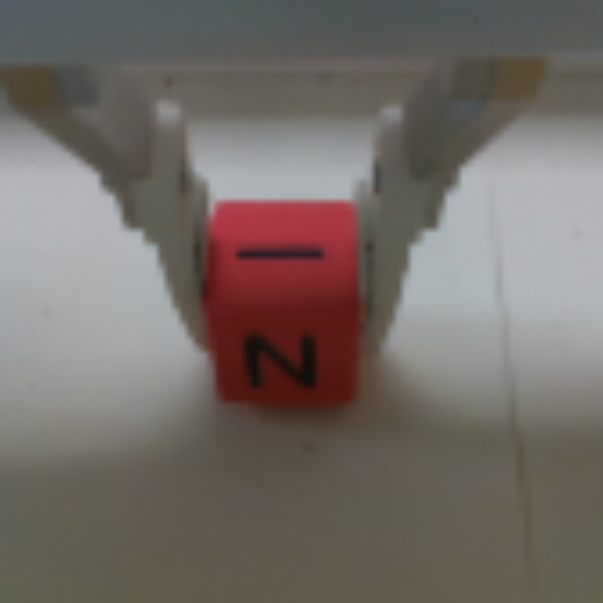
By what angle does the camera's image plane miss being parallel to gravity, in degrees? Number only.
51
